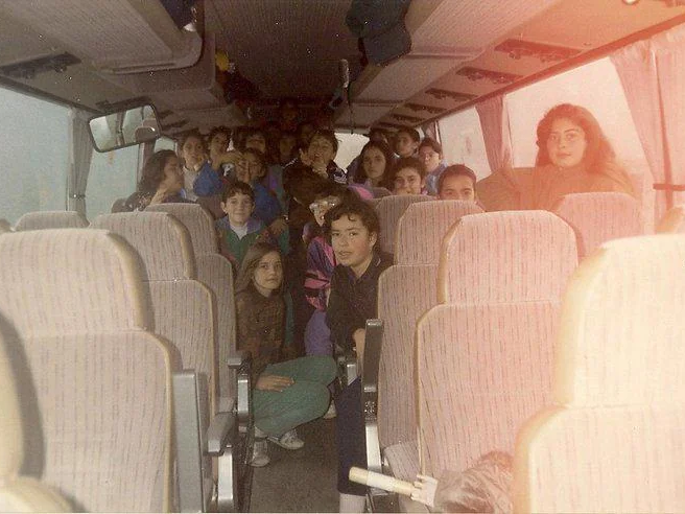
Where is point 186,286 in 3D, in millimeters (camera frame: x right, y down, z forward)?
(-613, 117, 2158)

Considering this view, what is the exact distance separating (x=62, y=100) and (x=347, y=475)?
208cm

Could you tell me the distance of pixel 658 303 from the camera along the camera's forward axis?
777mm

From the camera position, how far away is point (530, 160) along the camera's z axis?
287cm

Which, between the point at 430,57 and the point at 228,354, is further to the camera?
the point at 430,57

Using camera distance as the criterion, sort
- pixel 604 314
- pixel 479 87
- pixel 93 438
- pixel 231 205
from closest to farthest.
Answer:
pixel 604 314
pixel 93 438
pixel 231 205
pixel 479 87

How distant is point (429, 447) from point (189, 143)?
7.97ft

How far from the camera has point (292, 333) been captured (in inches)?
135

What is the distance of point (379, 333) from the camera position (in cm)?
217

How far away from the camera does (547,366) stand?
1625 mm

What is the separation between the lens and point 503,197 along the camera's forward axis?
9.73 feet

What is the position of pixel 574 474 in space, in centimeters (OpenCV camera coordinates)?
(35, 33, 82)

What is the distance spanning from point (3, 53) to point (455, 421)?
2.10 meters

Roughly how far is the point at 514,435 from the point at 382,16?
1964 mm

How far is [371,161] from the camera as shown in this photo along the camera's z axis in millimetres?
4428

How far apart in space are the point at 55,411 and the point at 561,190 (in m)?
2.02

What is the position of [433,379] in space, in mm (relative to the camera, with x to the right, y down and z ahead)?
(269, 361, 1610)

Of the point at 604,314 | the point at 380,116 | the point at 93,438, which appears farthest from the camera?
the point at 380,116

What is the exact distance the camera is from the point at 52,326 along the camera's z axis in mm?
1284

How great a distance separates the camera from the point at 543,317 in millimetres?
1564

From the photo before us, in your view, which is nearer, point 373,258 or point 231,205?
point 373,258

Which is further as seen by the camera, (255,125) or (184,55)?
(255,125)

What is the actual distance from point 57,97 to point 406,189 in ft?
7.91
